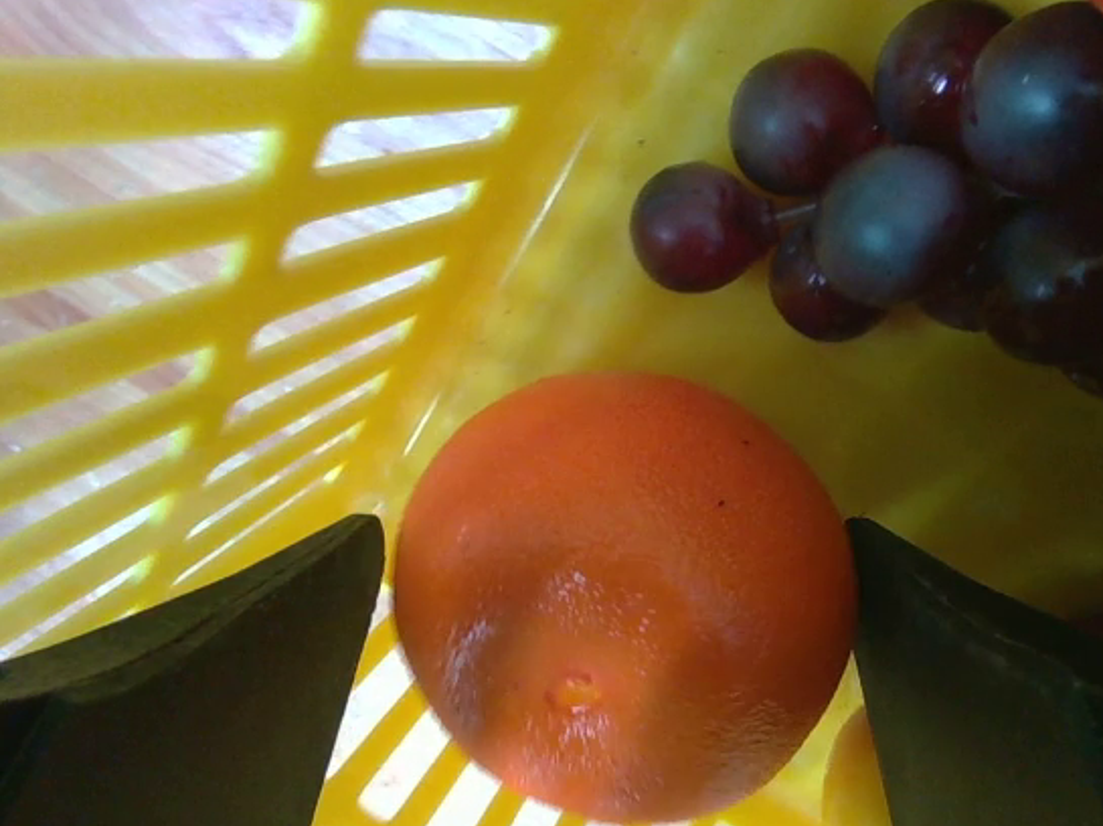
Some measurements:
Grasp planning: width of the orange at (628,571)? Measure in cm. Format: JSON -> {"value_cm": 7.1}
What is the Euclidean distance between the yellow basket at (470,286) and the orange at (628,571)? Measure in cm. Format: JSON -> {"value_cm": 7.0}
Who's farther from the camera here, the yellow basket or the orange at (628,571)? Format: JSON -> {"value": "yellow basket"}
